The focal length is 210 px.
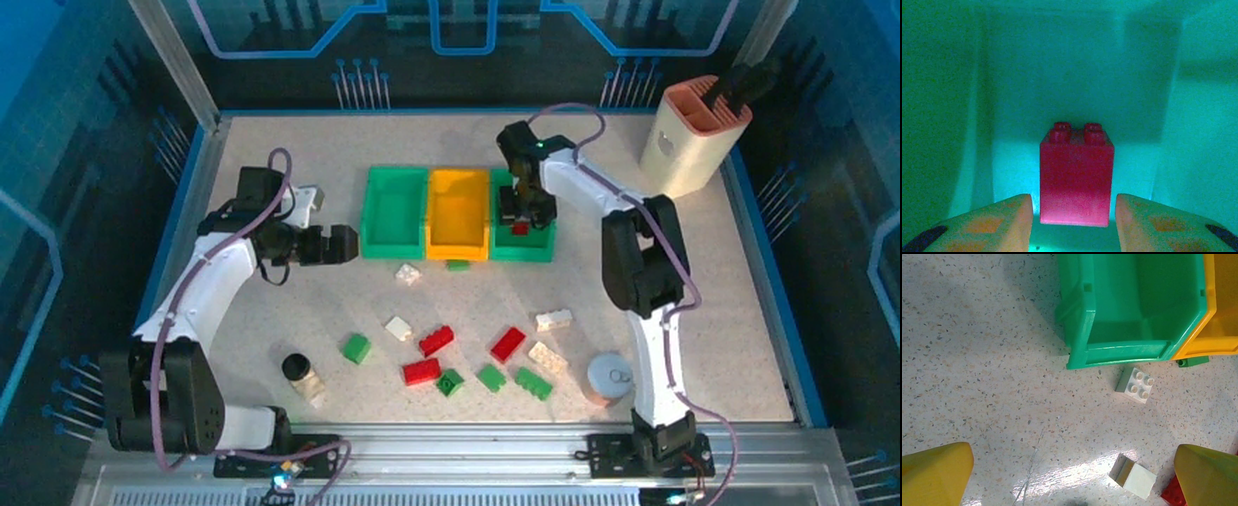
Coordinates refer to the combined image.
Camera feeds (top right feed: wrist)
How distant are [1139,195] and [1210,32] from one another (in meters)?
0.091

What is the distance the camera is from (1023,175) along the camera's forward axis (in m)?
0.124

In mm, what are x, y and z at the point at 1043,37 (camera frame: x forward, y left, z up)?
(104, 14, 46)

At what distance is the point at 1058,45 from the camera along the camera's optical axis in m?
0.105

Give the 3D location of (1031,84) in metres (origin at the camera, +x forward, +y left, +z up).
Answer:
(0.111, 0.021, 0.024)

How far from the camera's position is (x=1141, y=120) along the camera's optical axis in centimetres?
11.3

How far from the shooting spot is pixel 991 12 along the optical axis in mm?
101

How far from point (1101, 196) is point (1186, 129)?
5.0 cm

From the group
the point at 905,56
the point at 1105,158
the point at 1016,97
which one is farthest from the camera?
the point at 1016,97

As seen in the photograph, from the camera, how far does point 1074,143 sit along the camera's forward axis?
0.286 ft

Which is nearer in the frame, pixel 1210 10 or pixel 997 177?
pixel 1210 10

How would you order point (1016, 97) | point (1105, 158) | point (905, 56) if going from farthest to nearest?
point (1016, 97) → point (1105, 158) → point (905, 56)

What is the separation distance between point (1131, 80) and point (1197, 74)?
31 mm

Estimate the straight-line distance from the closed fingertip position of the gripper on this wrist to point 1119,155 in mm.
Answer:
41

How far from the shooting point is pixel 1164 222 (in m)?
0.071

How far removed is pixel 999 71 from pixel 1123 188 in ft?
0.320

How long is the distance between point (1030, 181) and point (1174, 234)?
0.086m

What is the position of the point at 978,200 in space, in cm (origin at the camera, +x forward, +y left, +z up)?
(10.6, 4.8, -3.8)

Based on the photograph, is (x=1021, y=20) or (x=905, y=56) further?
(x=1021, y=20)

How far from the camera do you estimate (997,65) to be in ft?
0.355

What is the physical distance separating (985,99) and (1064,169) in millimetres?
59

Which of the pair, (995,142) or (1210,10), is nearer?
(1210,10)

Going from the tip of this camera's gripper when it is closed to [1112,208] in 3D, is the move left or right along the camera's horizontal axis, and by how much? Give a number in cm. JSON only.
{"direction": "right", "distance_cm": 2.4}

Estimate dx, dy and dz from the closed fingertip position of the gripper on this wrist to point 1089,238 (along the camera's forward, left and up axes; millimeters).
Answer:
(36, -11, -35)

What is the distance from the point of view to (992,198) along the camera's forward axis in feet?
0.406

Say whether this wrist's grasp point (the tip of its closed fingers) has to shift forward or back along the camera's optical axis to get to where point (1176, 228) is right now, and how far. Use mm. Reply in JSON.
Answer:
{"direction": "back", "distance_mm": 25}

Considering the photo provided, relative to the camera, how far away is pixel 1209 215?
7.7 cm
